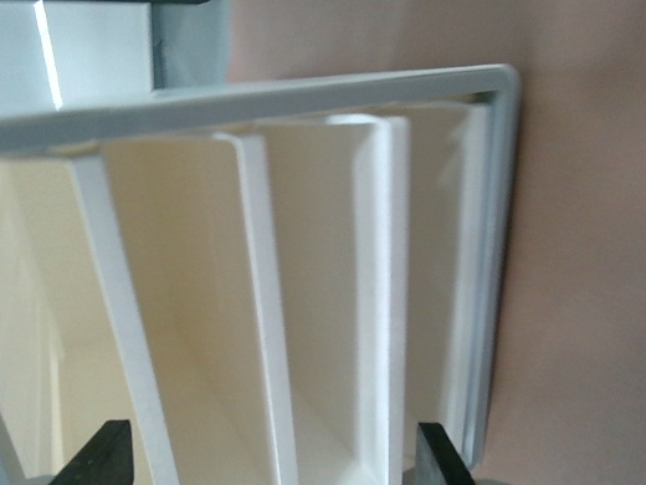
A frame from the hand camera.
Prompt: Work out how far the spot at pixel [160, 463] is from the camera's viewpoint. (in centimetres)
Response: 22.8 centimetres, roughly.

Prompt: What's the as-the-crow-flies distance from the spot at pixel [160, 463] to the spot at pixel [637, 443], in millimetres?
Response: Looks like 243 millimetres.

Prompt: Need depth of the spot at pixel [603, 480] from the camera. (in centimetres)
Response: Close to 26.9 centimetres.

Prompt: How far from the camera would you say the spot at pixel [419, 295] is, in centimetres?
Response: Somewhere near 31.0 centimetres.

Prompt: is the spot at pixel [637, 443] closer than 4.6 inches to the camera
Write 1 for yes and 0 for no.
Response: 0

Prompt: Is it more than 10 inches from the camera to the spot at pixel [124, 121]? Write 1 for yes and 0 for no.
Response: 0

